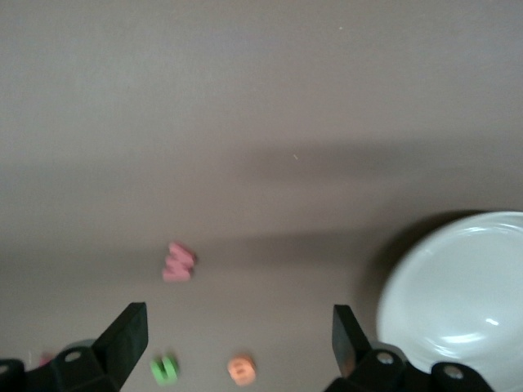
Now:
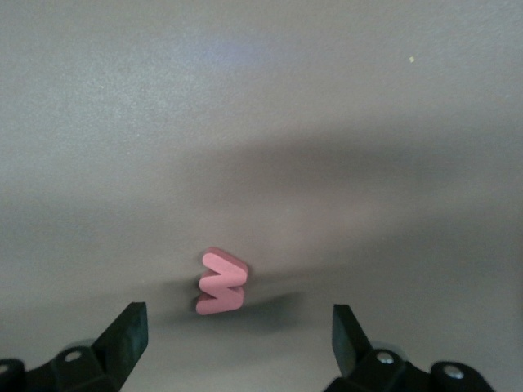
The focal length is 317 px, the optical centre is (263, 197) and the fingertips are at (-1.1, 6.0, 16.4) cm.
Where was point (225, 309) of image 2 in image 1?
[180, 280]
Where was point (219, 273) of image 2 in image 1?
[177, 258]
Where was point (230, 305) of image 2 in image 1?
[183, 279]
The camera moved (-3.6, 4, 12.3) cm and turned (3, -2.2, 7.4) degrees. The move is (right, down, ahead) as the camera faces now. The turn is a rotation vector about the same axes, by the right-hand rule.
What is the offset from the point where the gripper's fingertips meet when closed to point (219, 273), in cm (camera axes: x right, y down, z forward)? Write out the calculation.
Match in image 1: (177, 258)
Lens distortion: small, but the point shifts too little to triangulate reliably
Estimated depth ≈ 16.9 cm
Right of the camera = (x - centre x) * depth / focal length = (219 - 263) * 16.9 / 317 = -2.3 cm
Down from the camera = (y - centre y) * depth / focal length = (273 - 197) * 16.9 / 317 = 4.1 cm
Offset = (right, down, depth) - fingertips = (-2.3, 4.1, 16.9) - (-1.1, 6.0, 16.4) = (-1.2, -1.9, 0.5) cm
Between the fingers? no
